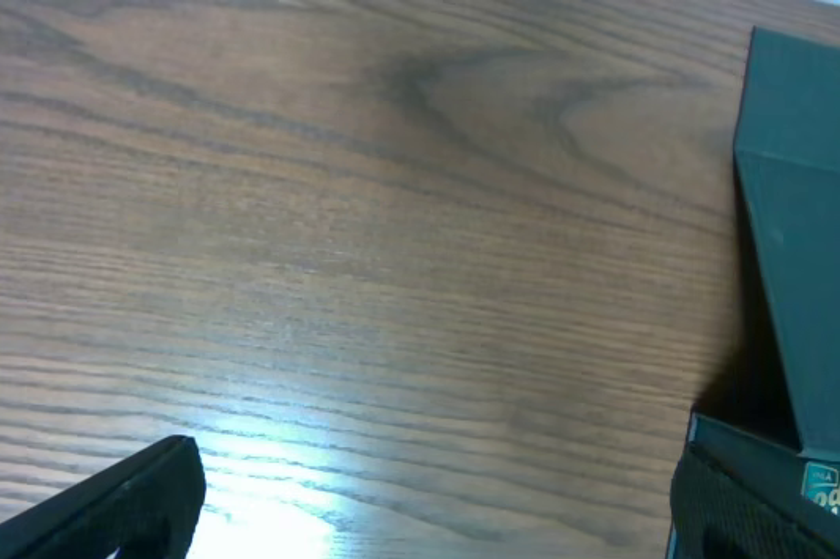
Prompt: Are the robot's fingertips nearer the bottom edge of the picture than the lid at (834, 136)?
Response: Yes.

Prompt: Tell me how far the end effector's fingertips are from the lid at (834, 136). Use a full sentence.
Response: Measured from the fingertips, the lid at (834, 136) is 366 millimetres away.

